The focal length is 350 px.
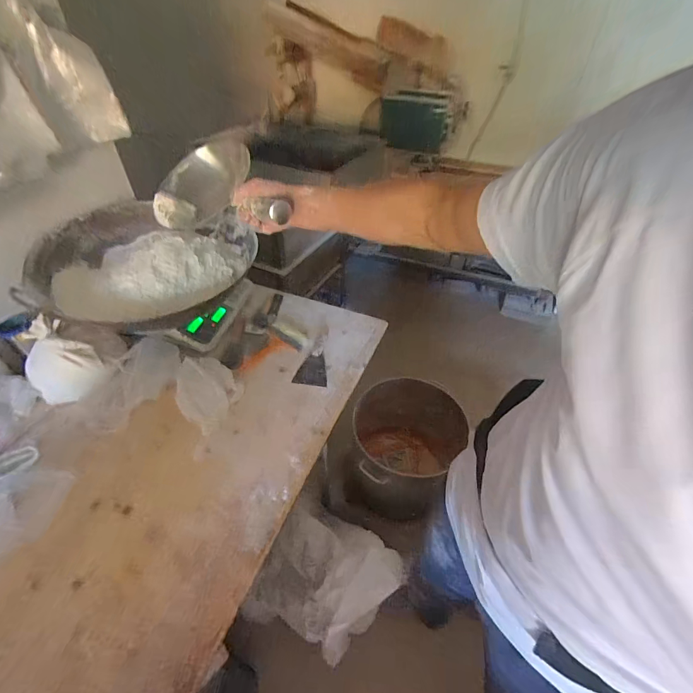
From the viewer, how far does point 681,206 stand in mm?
166

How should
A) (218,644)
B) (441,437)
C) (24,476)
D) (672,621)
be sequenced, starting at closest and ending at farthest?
(672,621) < (218,644) < (24,476) < (441,437)

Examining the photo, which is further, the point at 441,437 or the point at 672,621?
the point at 441,437

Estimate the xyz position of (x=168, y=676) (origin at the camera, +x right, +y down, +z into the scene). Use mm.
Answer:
(-266, 492, 525)

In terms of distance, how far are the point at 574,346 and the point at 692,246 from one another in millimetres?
80

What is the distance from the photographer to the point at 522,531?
33.3 cm

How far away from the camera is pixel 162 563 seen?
0.630m

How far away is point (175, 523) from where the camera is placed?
0.677m

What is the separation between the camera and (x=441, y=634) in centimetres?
101.8

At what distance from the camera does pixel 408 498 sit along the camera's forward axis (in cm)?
142.1

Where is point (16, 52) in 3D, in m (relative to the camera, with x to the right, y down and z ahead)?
(-0.681, -0.608, 0.728)

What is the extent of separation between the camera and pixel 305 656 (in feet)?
3.482

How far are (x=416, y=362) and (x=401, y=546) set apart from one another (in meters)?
1.056

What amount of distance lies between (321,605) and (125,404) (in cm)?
66.2

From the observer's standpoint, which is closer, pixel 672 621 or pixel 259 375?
pixel 672 621

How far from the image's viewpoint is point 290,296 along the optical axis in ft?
3.724

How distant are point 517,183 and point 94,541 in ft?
2.834

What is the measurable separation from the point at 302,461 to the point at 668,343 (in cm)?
69.4

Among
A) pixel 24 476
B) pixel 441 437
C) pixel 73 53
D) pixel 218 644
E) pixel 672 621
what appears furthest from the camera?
pixel 441 437

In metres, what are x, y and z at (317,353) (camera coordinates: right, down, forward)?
(-0.082, 0.018, 0.980)

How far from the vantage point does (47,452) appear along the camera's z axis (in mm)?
740

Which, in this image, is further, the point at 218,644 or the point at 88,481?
the point at 88,481

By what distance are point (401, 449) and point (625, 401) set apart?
54.97 inches
